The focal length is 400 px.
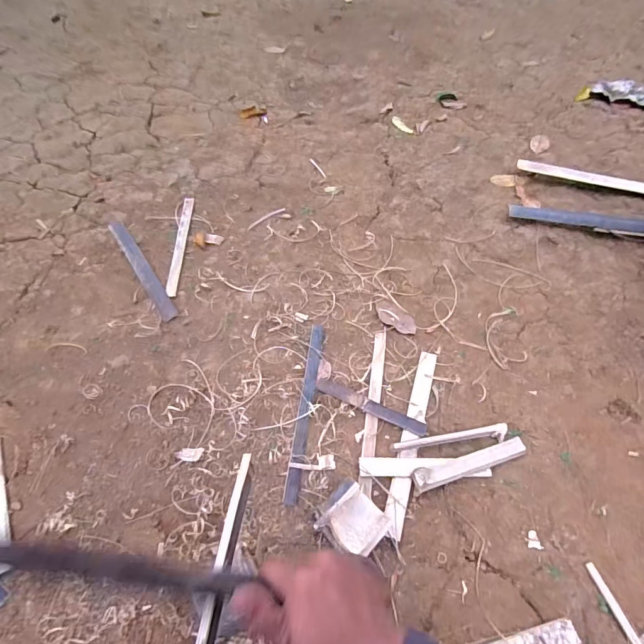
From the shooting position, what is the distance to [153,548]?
58.3 centimetres

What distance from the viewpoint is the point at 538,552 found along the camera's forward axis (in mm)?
601

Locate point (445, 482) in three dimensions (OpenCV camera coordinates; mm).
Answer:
(195, 254, 635)

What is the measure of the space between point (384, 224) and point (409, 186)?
184 mm

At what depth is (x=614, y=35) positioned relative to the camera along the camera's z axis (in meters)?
1.870

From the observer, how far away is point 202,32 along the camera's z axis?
188.4cm

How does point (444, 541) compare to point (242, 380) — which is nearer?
point (444, 541)

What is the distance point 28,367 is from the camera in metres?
0.749

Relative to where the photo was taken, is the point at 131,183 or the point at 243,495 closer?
the point at 243,495

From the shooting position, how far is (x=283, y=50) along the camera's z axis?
1784 millimetres

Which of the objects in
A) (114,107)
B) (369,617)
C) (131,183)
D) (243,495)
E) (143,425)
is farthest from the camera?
(114,107)

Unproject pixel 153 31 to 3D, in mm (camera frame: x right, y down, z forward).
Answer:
(-786, -1359, 1877)

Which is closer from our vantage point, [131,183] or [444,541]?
[444,541]

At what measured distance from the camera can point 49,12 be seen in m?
1.930

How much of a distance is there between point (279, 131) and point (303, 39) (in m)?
0.806

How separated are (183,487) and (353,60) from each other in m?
1.764

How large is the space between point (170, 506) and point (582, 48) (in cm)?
235.0

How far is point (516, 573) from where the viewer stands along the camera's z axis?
1.917 feet

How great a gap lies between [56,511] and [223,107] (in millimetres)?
1359

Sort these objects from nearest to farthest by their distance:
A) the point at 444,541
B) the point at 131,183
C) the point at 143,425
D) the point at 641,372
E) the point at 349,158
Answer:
the point at 444,541
the point at 143,425
the point at 641,372
the point at 131,183
the point at 349,158

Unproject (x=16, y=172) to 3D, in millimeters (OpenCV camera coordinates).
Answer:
(-865, -424, 1135)

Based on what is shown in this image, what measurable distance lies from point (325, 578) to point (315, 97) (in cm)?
161.9

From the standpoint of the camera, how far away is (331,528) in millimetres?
587
